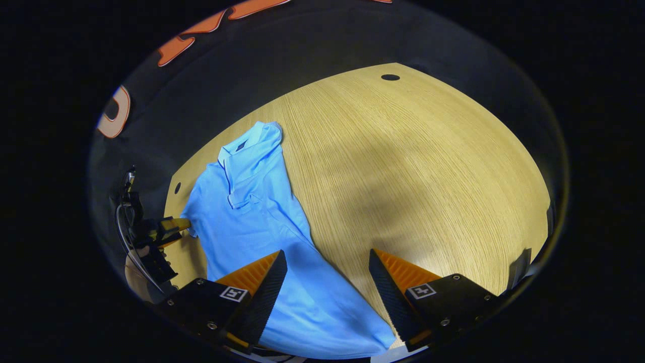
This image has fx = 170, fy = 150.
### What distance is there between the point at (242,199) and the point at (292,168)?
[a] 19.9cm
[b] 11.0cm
[b]

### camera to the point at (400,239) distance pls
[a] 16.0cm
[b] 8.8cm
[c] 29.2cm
[a]

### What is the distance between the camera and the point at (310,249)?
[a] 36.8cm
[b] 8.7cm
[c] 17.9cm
[c]

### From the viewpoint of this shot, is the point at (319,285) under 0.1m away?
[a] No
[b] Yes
[a]

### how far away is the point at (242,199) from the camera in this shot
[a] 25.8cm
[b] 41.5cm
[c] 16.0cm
[a]

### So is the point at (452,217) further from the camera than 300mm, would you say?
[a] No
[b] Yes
[a]

